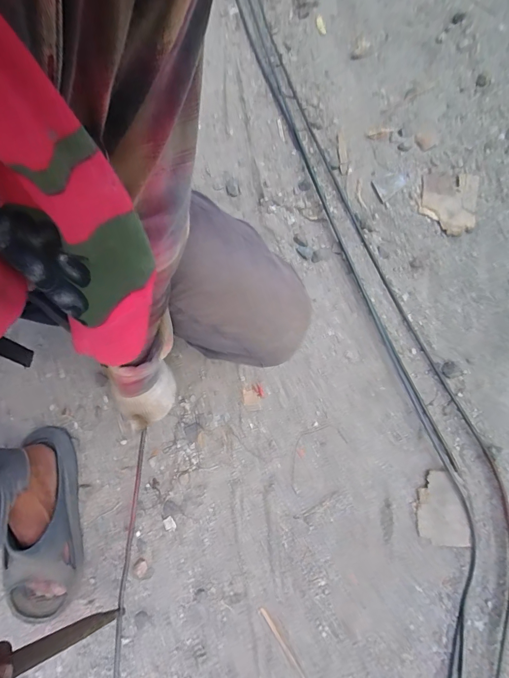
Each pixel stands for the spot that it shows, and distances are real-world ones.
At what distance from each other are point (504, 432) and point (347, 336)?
28.1cm

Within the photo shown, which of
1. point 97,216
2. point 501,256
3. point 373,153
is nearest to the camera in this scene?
point 97,216

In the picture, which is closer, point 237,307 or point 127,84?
point 127,84

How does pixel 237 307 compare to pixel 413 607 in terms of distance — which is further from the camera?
pixel 413 607

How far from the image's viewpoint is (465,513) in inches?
21.35

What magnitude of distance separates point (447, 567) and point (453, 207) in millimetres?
588

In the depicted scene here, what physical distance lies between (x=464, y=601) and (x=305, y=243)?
23.66 inches

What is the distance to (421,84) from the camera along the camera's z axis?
30.07 inches

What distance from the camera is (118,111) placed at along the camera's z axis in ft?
0.759

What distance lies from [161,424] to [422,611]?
460 millimetres

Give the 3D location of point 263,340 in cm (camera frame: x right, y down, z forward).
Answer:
(1.0, 0.1, 42.0)

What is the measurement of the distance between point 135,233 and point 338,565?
530 mm

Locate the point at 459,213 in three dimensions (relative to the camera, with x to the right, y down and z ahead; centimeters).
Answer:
(36.9, -22.6, 66.9)

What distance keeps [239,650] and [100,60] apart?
653 millimetres

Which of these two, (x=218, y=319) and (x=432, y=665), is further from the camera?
(x=432, y=665)

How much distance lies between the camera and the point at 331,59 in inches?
30.96

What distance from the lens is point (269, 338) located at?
0.417 m

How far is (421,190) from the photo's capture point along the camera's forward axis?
0.703 m

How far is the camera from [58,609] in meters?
0.513

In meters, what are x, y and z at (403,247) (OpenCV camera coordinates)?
(0.271, -0.166, 0.674)

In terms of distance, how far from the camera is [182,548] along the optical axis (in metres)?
0.555

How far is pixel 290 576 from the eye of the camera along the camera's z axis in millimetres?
533

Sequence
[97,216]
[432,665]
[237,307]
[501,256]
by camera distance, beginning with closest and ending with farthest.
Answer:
[97,216], [237,307], [432,665], [501,256]
